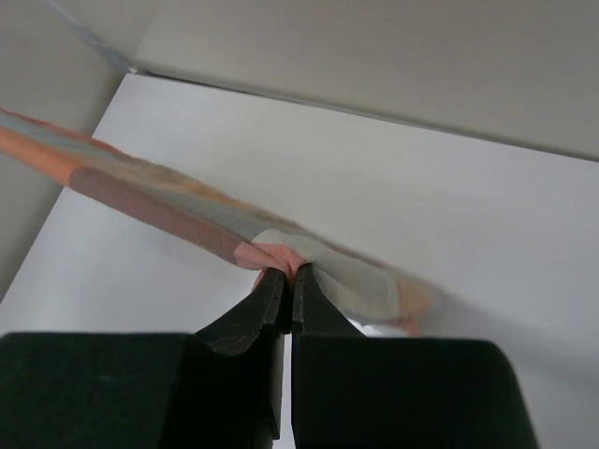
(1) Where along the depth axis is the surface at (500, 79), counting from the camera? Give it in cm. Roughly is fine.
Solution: Approximately 38 cm.
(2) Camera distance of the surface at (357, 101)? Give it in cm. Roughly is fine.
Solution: Approximately 54 cm.
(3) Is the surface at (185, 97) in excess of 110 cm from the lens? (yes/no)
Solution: No.
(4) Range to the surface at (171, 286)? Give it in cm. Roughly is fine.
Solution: Approximately 59 cm.
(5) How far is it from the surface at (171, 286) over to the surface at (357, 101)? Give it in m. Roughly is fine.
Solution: Approximately 0.41 m.
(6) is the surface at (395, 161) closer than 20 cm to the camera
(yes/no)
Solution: No.
